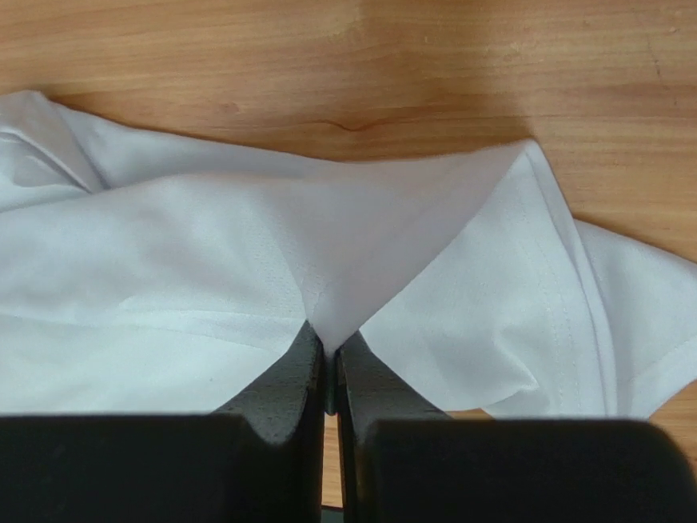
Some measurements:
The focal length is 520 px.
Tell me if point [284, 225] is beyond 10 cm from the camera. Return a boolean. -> true
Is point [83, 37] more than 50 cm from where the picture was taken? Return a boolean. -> false
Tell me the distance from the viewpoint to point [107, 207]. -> 26.3 cm
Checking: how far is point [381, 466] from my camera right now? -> 3.4 cm
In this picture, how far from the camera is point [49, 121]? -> 24.8 cm
